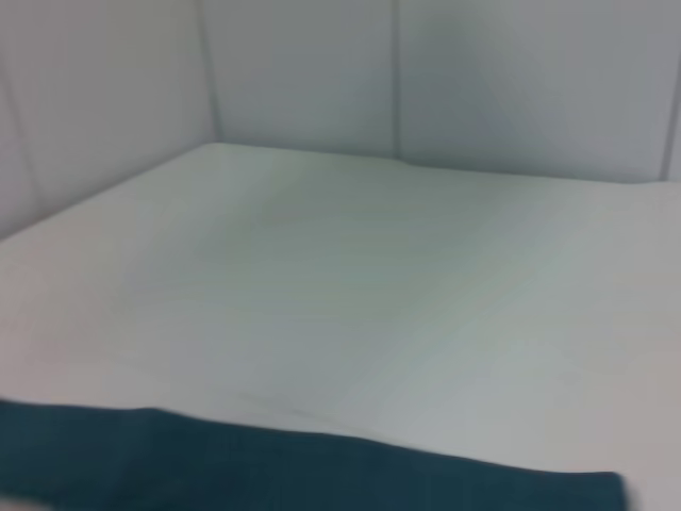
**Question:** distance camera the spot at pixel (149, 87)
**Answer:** Somewhere near 42.7 inches.

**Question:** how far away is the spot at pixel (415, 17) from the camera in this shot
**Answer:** Looks like 37.0 inches.

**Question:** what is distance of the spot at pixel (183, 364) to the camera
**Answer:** Estimated at 23.5 inches.

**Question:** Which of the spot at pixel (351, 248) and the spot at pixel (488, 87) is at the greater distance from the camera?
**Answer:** the spot at pixel (488, 87)

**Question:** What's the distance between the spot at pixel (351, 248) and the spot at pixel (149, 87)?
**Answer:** About 20.7 inches, straight-line.

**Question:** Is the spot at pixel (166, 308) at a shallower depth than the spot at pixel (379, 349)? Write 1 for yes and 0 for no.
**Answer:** 0

